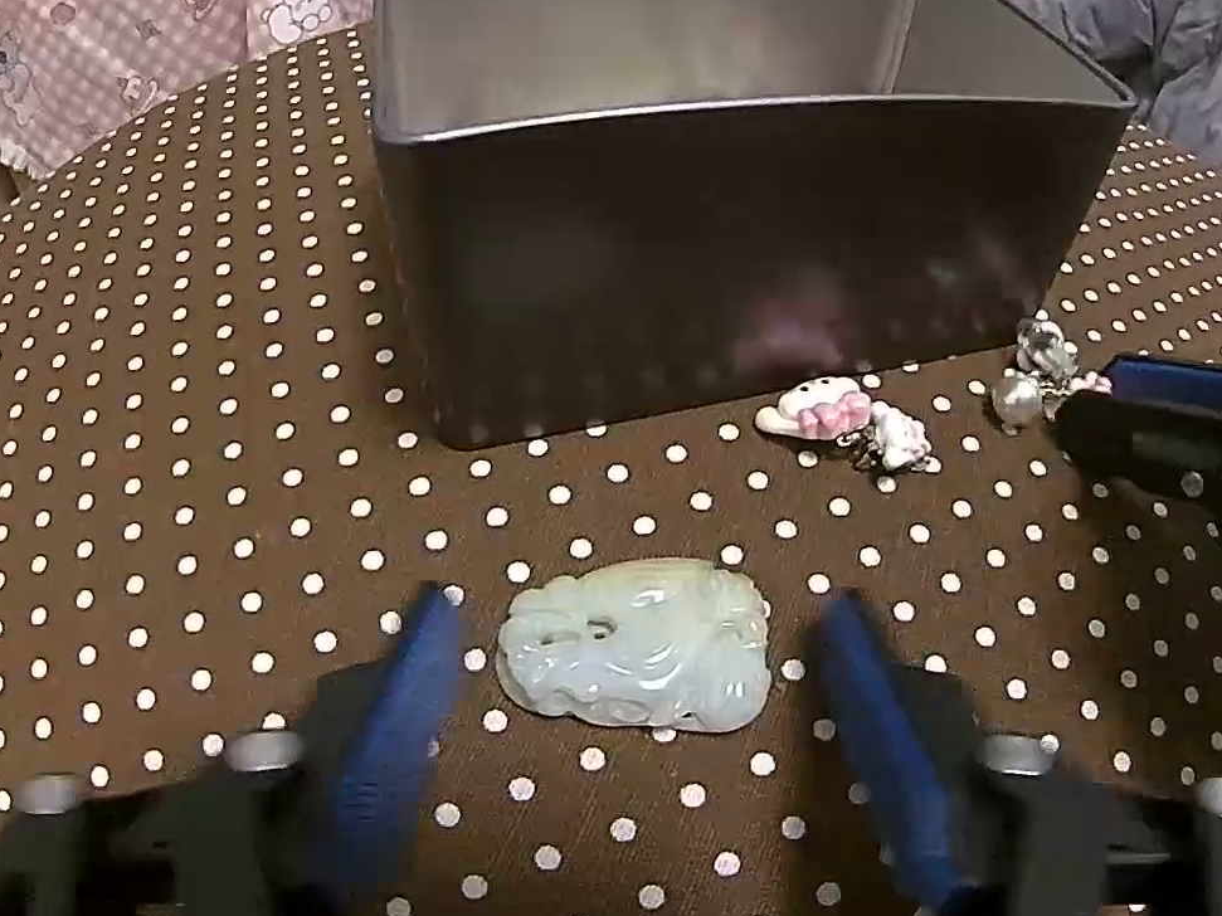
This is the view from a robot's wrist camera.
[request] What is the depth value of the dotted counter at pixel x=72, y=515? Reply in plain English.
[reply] Close to 12.7 centimetres.
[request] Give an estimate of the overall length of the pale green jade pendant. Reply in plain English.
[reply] close to 4.3 centimetres
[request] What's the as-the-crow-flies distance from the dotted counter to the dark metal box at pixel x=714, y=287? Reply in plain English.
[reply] They're about 13.6 centimetres apart.
